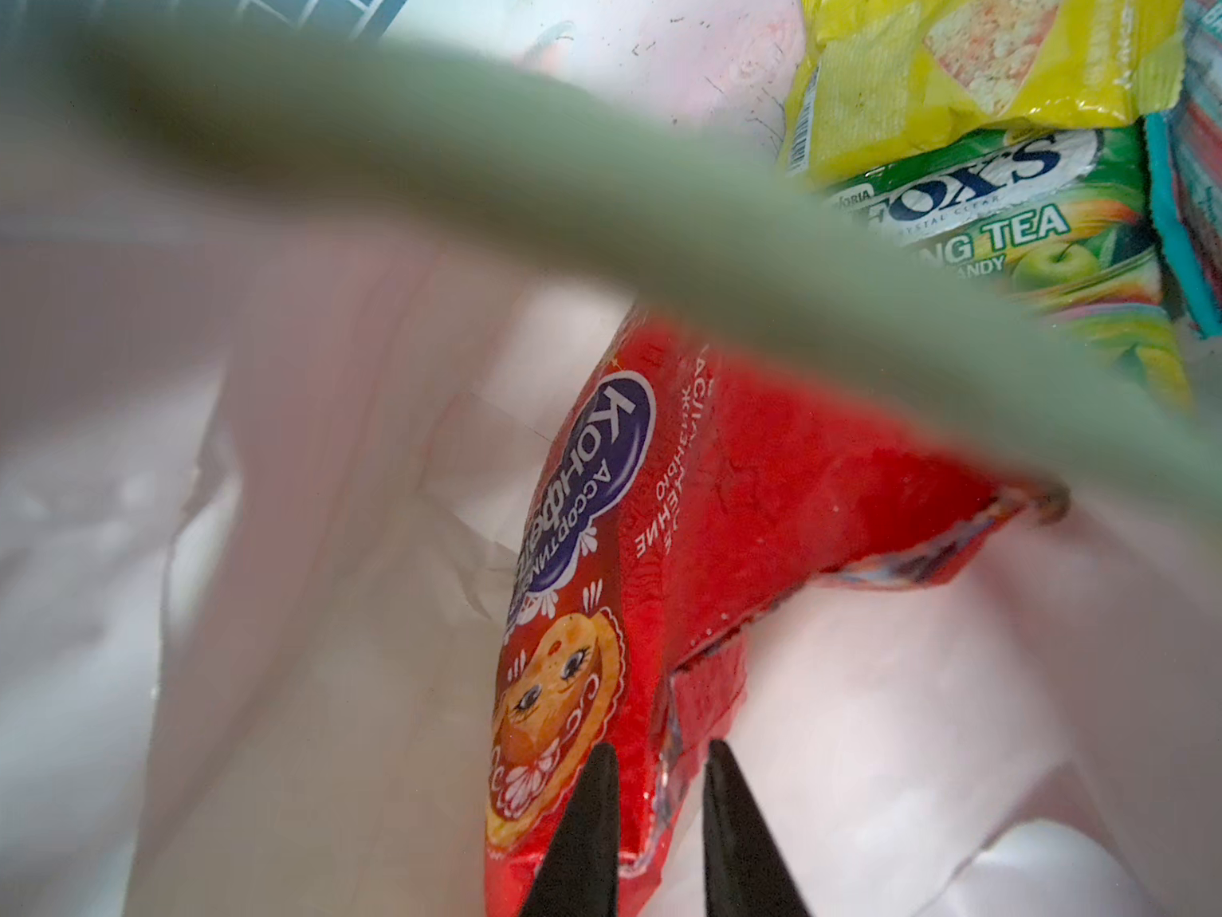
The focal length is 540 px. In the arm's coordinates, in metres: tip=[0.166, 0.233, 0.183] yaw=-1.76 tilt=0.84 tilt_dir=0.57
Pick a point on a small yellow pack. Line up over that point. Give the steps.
Small yellow pack: at (949, 48)
Going straight down, the gripper lands at: (889, 623)
Gap right in the image ≈ 0.041 m
Gap up in the image ≈ 0.194 m
Image right, in the arm's axes = (cos(yaw), sin(yaw)) = (cos(-1.76), sin(-1.76)) = (-0.188, -0.982)
Image up, in the arm's axes = (-sin(yaw), cos(yaw)) = (0.982, -0.188)
Move = gap right × image right + gap up × image up = 0.041 × (-0.188, -0.982) + 0.194 × (0.982, -0.188) = (0.183, -0.077) m
Goal = tip + move = (0.166, 0.233) + (0.183, -0.077) = (0.349, 0.156) m
Distance to move = √(0.183² + (-0.077)²) = 0.199 m
Already lined up (within 0.02 m)? 0.199 ≥ 0.02, so no
